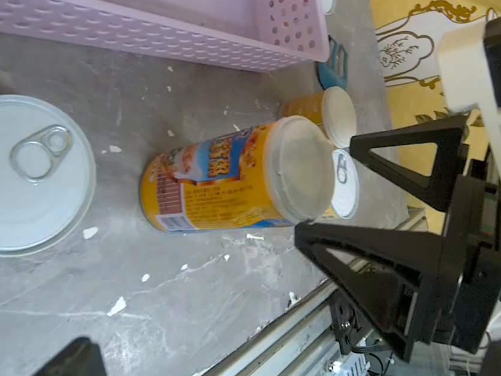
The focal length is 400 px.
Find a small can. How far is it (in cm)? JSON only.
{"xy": [249, 179], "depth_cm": 25.2}
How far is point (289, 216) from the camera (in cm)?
24.7
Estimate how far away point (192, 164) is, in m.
0.287
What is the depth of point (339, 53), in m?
0.632
